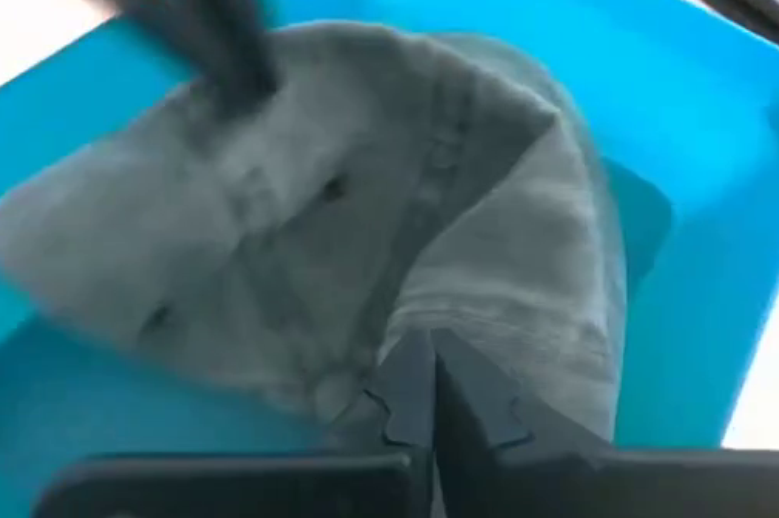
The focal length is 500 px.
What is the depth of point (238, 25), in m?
0.109
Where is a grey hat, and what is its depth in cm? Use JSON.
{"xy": [355, 215], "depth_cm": 16.6}
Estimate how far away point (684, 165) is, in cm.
20.7
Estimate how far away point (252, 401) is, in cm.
15.9
